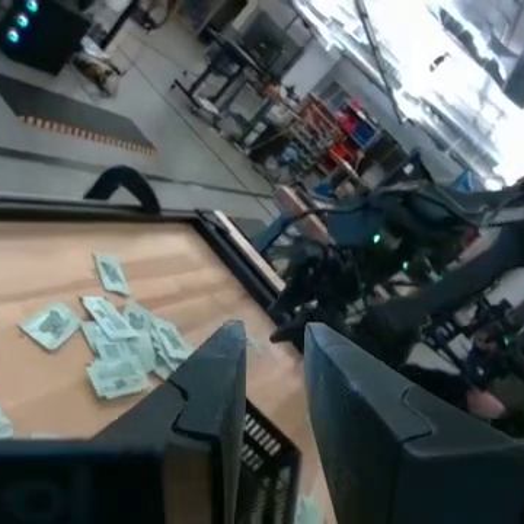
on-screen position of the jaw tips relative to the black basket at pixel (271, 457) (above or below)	Above.
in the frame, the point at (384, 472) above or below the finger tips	Below.
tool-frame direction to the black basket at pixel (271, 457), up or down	Down.
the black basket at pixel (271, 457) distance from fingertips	14.5 in.
